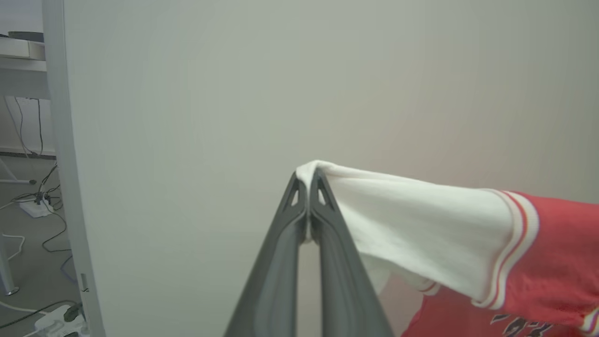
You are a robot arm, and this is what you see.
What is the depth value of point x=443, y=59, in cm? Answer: 25.1
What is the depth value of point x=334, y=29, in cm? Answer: 24.0
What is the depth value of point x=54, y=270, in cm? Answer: 75.1
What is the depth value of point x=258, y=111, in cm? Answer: 25.4
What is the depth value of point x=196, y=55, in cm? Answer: 23.9
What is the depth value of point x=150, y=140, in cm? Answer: 25.5
